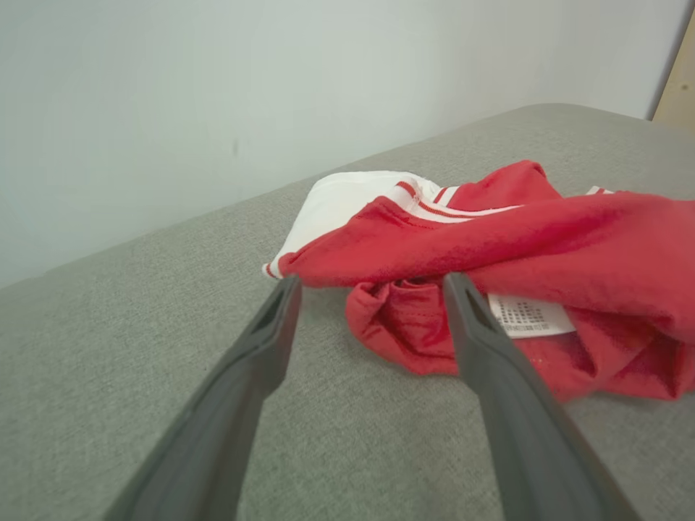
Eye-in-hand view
The spot at pixel (298, 25) appears at a camera distance of 42.8cm.
Seen from the camera, the spot at pixel (124, 289) lies at a depth of 21.7cm.
The spot at pixel (44, 77) has a depth from the camera of 33.5cm.
Of the spot at pixel (284, 497) and the spot at pixel (287, 307), the more distant from the viewpoint is the spot at pixel (284, 497).
distance from the spot at pixel (287, 307) to the spot at pixel (124, 289) is roughly 17.2cm
